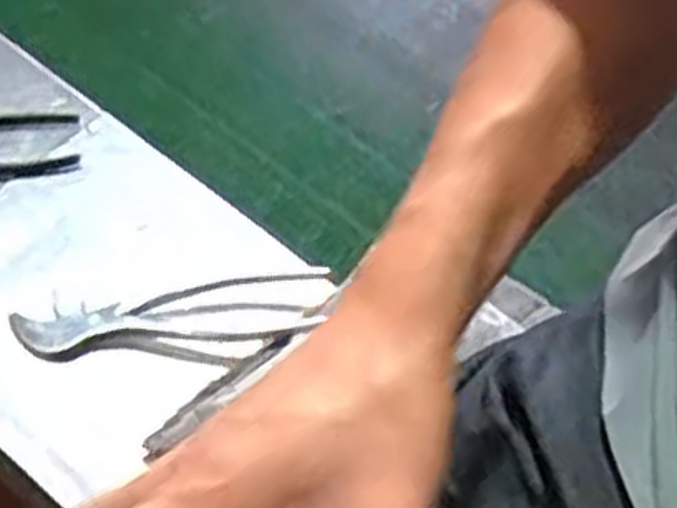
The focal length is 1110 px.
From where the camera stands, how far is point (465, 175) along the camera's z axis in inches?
15.65

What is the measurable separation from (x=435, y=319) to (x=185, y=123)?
48.7 centimetres

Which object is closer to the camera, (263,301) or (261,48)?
(263,301)

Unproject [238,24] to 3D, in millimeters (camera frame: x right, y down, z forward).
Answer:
(-83, -189, 912)

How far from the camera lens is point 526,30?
1.394ft

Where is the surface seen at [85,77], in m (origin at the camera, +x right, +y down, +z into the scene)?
(-0.193, -0.135, 0.840)

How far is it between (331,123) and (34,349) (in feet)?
0.98

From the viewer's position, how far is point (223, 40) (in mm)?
897

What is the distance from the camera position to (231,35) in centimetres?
90.2

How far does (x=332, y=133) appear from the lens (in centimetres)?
84.1

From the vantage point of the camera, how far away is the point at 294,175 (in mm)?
803

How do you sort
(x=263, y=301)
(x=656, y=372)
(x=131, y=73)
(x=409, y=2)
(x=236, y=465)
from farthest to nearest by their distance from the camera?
(x=409, y=2) → (x=131, y=73) → (x=263, y=301) → (x=656, y=372) → (x=236, y=465)

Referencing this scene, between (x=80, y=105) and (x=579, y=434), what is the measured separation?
475 mm

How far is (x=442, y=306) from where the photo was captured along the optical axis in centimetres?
37.9

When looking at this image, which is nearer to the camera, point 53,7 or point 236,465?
point 236,465

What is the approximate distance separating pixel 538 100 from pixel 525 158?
0.072 feet

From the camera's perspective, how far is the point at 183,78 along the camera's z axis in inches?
33.86

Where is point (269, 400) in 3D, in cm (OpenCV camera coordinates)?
(-2.3, 4.9, 37.3)

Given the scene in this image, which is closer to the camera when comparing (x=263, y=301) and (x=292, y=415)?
(x=292, y=415)

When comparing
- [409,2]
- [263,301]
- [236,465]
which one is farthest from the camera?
[409,2]

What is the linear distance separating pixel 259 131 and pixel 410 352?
19.17 inches

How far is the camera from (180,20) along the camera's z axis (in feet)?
2.96

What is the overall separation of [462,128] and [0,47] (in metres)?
0.51
